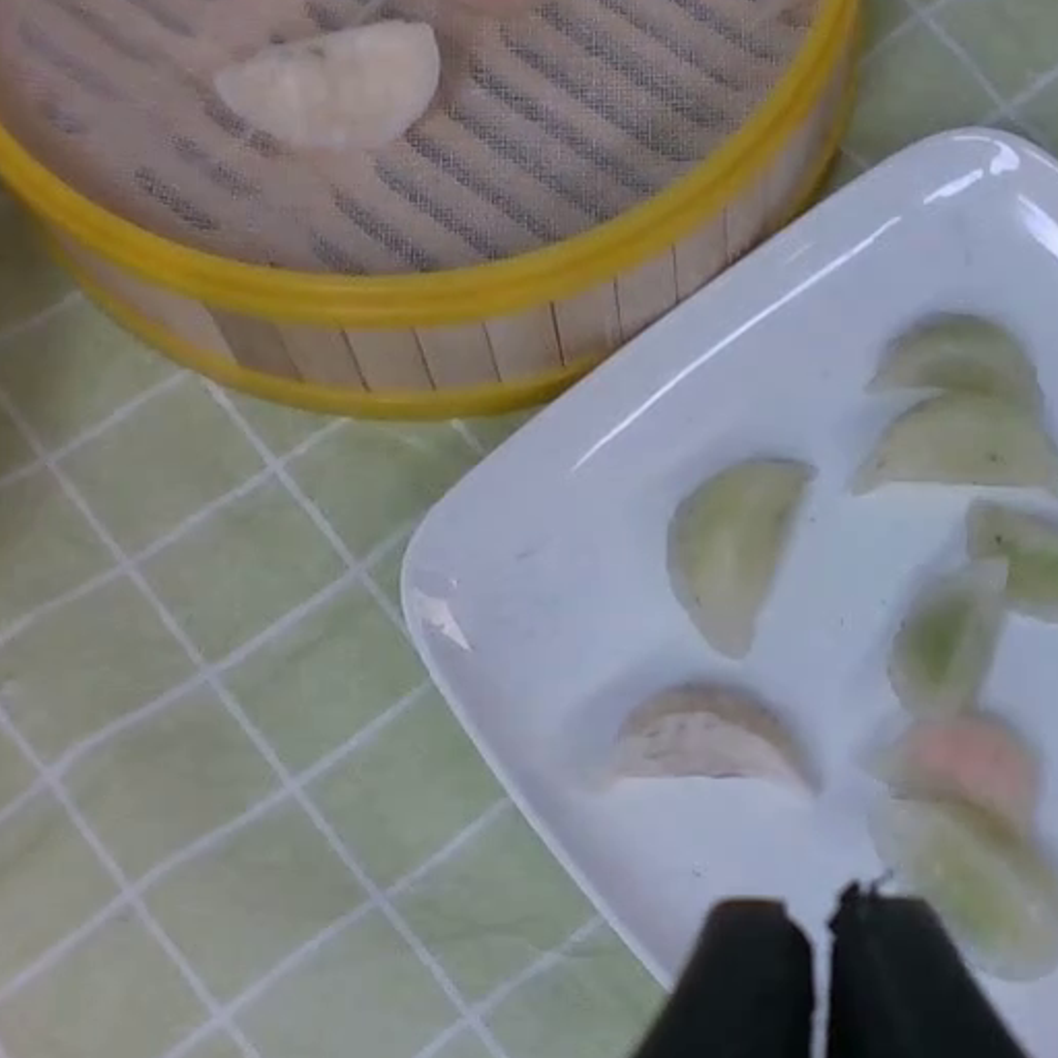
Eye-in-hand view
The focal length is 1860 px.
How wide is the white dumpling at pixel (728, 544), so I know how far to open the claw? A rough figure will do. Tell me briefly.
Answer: roughly 31 millimetres
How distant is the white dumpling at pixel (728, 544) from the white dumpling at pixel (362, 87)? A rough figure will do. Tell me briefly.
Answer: Just about 158 millimetres.
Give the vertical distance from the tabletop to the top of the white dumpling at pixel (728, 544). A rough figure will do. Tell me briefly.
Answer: Its top is 20 millimetres up.
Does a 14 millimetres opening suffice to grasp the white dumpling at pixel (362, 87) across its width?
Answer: nope
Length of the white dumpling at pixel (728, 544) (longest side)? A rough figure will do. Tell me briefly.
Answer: Maybe 49 millimetres.
